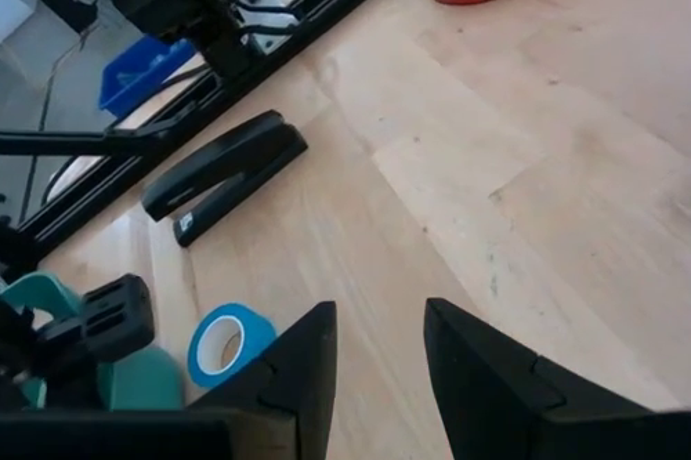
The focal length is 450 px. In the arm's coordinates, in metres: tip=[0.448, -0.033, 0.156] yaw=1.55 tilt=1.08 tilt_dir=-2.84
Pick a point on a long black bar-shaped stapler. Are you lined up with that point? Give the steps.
Long black bar-shaped stapler: at (224, 171)
Spot straight below the gripper: (520, 441)
Error right in the picture ≈ -0.190 m
Error up in the picture ≈ 0.233 m
Picture right, in the arm's axes = (cos(yaw), sin(yaw)) = (cos(1.55), sin(1.55)) = (0.021, 1.000)
Picture up, in the arm's axes = (-sin(yaw), cos(yaw)) = (-1.000, 0.021)
Move = error right · picture right + error up · picture up = -0.190 · (0.021, 1.000) + 0.233 · (-1.000, 0.021) = (-0.237, -0.185) m
Goal = tip + move = (0.448, -0.033) + (-0.237, -0.185) = (0.211, -0.218) m
Distance to move = √((-0.237)² + (-0.185)²) = 0.301 m
Lined up (within 0.02 m)? 0.301 ≥ 0.02, so no
